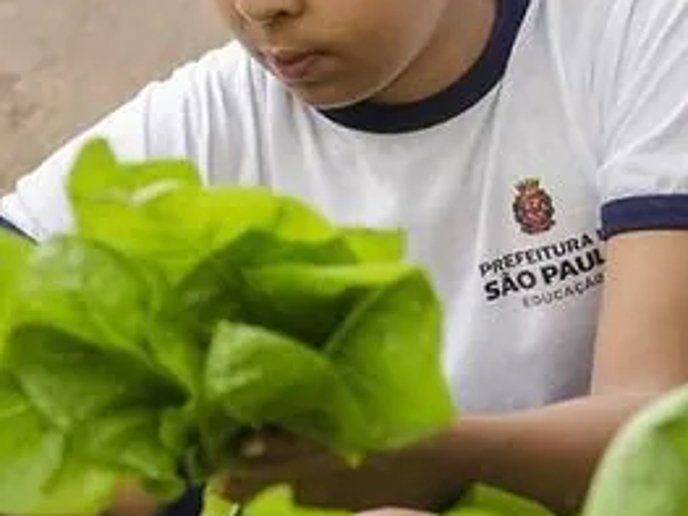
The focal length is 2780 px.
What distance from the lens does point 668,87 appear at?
8.10ft

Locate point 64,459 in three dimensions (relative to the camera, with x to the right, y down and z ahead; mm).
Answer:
(-173, 124, 1717)

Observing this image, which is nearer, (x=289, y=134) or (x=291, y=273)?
(x=291, y=273)

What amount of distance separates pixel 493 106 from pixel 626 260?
0.83 ft

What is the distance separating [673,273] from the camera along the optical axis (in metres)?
2.33

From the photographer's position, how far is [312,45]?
2321 mm

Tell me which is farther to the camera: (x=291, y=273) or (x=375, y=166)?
(x=375, y=166)

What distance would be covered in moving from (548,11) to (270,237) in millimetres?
958

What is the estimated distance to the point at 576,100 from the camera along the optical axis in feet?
8.30

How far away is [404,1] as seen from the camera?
7.71 ft

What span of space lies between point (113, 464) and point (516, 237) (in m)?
0.86

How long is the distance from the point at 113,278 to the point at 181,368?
0.07 metres

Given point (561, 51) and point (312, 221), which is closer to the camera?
point (312, 221)

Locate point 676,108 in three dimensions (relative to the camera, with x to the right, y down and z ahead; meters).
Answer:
(0.29, -0.13, 2.45)

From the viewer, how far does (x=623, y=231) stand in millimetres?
2391

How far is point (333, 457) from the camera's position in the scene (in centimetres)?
180

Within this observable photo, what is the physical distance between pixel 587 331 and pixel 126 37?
1634mm

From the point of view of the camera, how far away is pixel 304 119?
8.50 feet

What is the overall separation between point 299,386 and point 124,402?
116 mm

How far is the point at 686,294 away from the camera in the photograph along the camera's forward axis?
2.33m

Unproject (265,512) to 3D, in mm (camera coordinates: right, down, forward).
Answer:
(-44, 143, 1572)
